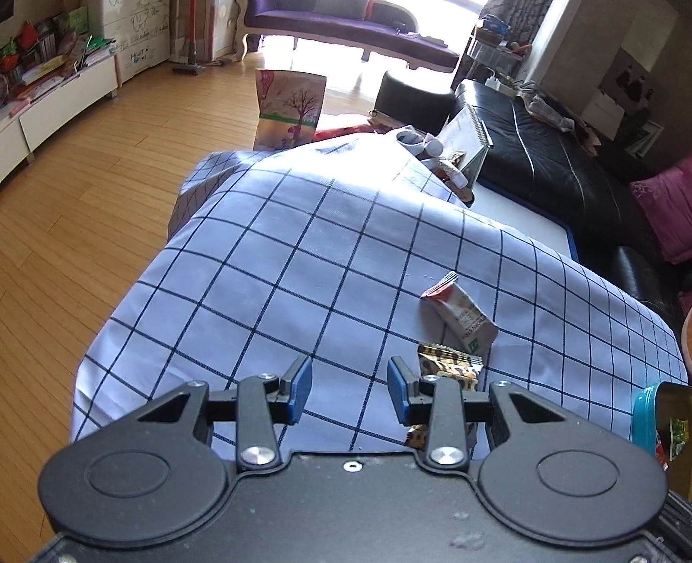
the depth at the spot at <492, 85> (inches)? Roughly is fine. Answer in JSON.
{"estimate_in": 60}
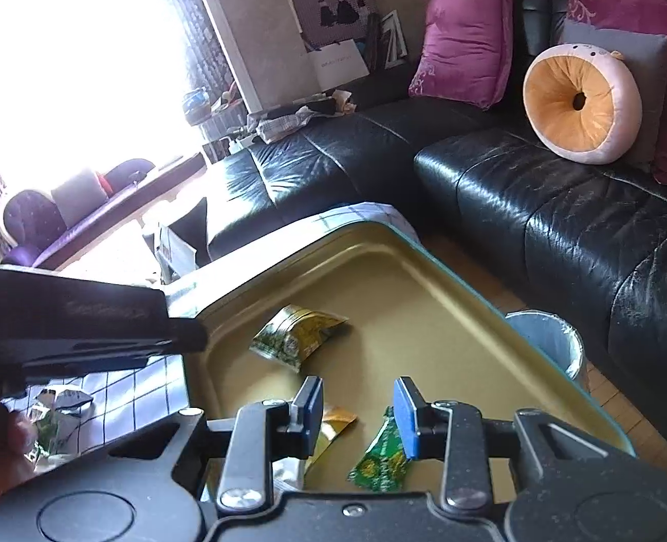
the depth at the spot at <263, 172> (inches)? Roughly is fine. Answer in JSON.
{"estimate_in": 58}
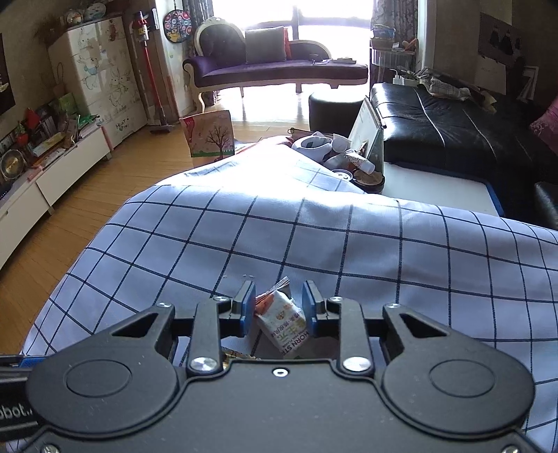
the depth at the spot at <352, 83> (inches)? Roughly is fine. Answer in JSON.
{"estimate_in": 72}
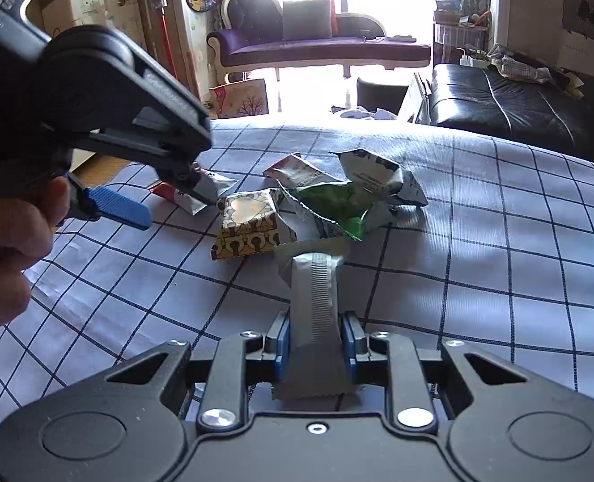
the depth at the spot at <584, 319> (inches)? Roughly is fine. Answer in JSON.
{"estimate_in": 5}
